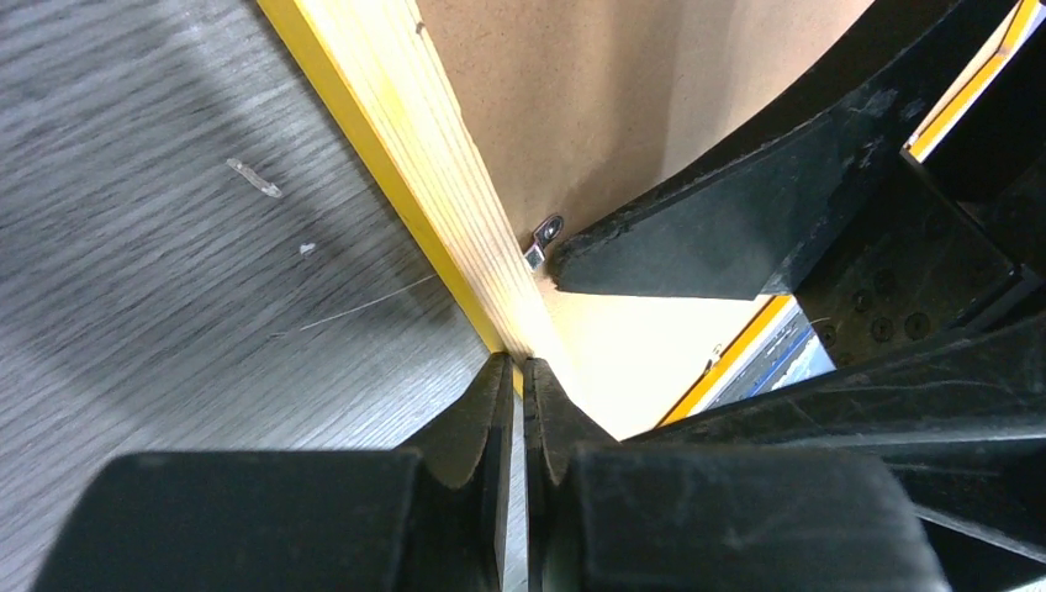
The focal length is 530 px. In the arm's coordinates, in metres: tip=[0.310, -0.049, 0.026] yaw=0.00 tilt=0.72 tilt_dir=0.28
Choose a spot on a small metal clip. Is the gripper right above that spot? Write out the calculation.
Small metal clip: pixel (547, 231)
Going straight down, the gripper lands at: (478, 332)
Gap right in the picture ~ 0.023 m
Gap up in the picture ~ 0.028 m
Picture right, in the arm's axes = (cos(yaw), sin(yaw)) = (cos(0.00), sin(0.00)) = (1.000, 0.000)
Picture up, in the arm's axes = (-sin(yaw), cos(yaw)) = (0.000, 1.000)
Move = gap right * picture right + gap up * picture up = 0.023 * (1.000, 0.000) + 0.028 * (0.000, 1.000) = (0.023, 0.028) m
New position = tip + move = (0.310, -0.049) + (0.023, 0.028) = (0.333, -0.021) m
Distance to move = sqrt(0.023**2 + 0.028**2) = 0.036 m
Lined up (within 0.02 m)? 0.036 >= 0.02, so no
